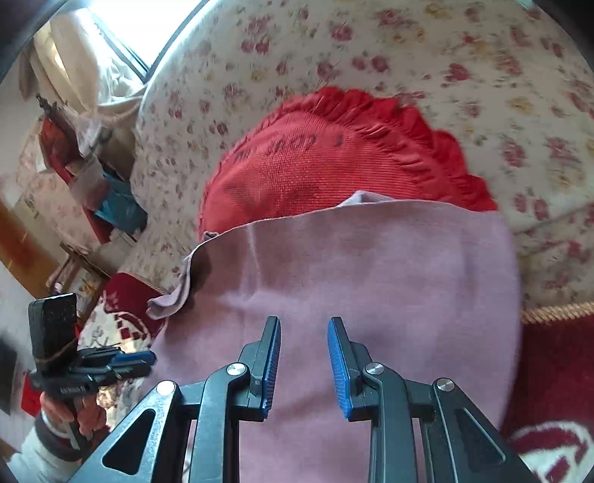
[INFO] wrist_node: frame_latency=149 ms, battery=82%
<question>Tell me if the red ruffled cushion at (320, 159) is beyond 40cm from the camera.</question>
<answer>No.</answer>
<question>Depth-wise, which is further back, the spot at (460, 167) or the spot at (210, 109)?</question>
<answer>The spot at (210, 109).</answer>
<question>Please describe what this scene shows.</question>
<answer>A gripper with two dark jaws reaches toward a plain mauve cloth that partly covers a red item with a ruffled edge. Behind them is a large surface covered in floral fabric, with dark red patterned fabric to the sides. On the left, a hand holds another dark device, with a bright window and some hanging items beyond it.</answer>
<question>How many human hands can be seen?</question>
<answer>One</answer>
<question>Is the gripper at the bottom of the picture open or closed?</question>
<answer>It is open.</answer>
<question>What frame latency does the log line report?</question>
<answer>The log line reports a frame latency of 149 ms.</answer>
